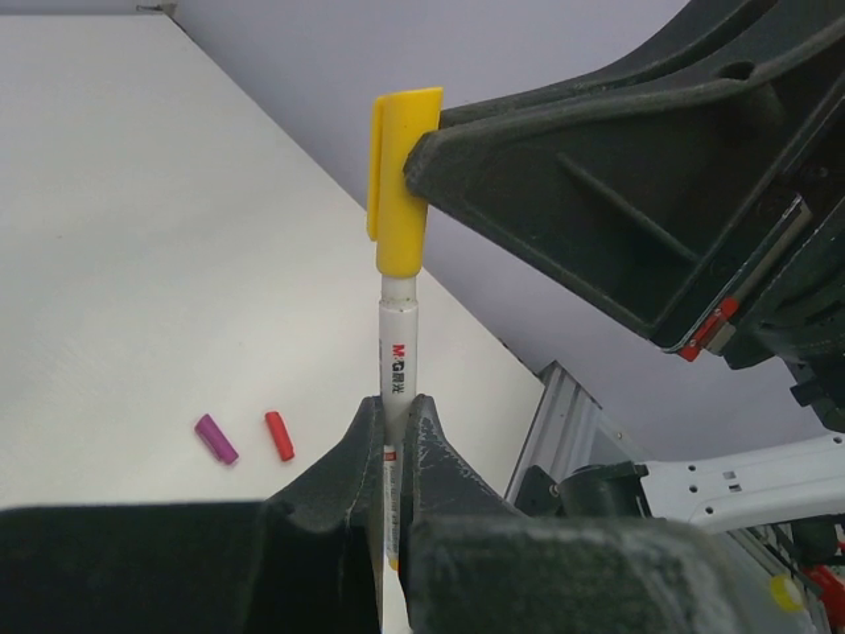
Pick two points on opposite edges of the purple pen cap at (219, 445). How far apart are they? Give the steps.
Physical span: about 4.1 cm
Edge pixels: (199, 420), (233, 462)
Span in the image = sqrt((233 - 199)^2 + (462 - 420)^2) = 54 px
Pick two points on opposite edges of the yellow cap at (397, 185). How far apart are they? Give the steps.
Physical span: about 4.0 cm
Edge pixels: (387, 274), (409, 92)
Span in the image = sqrt((409 - 387)^2 + (274 - 92)^2) = 183 px
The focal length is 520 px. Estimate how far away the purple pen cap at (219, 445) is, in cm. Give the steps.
Distance from the camera = focal length * physical span / span in the image = 520 * 4.1 / 54 = 39.5 cm
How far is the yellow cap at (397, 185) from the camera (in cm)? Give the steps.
Distance from the camera = focal length * physical span / span in the image = 520 * 4.0 / 183 = 11.4 cm
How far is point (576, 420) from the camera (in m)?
0.693
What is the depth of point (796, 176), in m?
0.134
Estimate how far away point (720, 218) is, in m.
0.131
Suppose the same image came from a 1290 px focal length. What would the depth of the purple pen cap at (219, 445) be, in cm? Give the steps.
Distance from the camera = focal length * physical span / span in the image = 1290 * 4.1 / 54 = 97.9 cm
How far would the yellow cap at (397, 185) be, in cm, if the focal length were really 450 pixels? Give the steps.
Distance from the camera = focal length * physical span / span in the image = 450 * 4.0 / 183 = 9.8 cm
